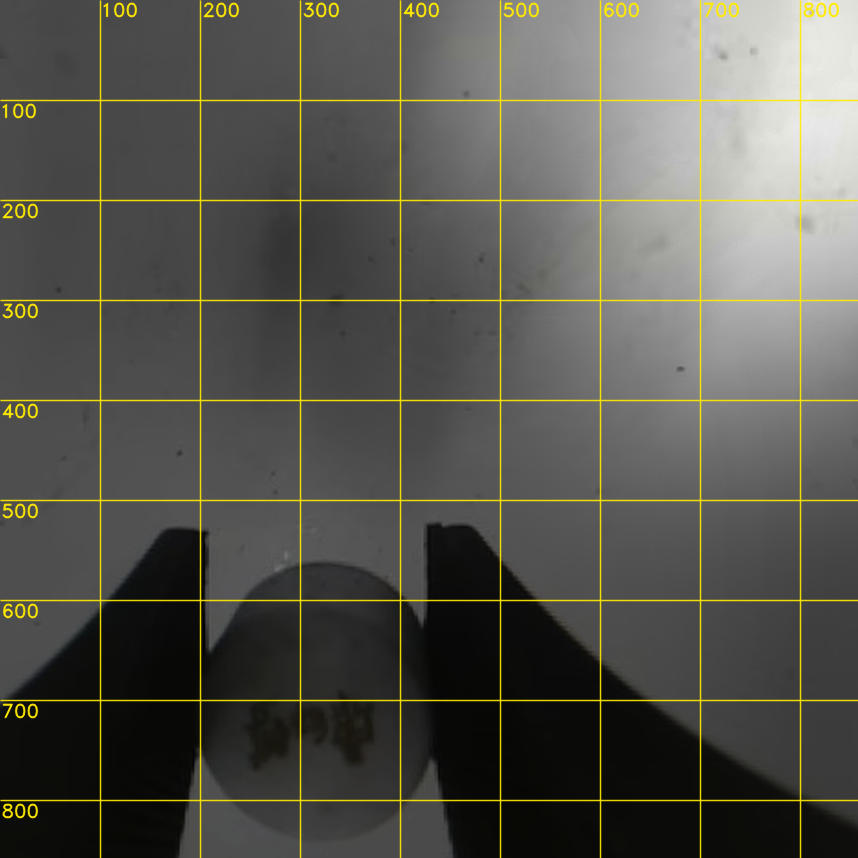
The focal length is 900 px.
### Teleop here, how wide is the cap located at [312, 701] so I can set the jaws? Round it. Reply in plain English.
About 1 inch.

